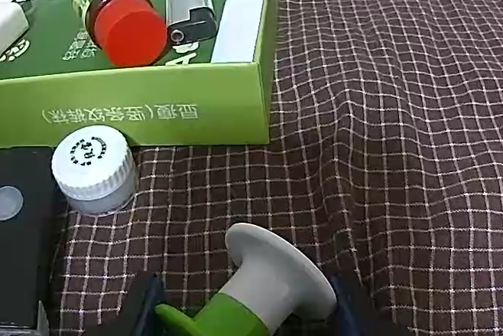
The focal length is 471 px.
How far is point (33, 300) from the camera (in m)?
0.116
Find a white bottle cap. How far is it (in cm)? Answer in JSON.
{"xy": [94, 169], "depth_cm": 14.3}
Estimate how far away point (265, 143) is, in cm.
15.9
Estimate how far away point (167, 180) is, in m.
0.156
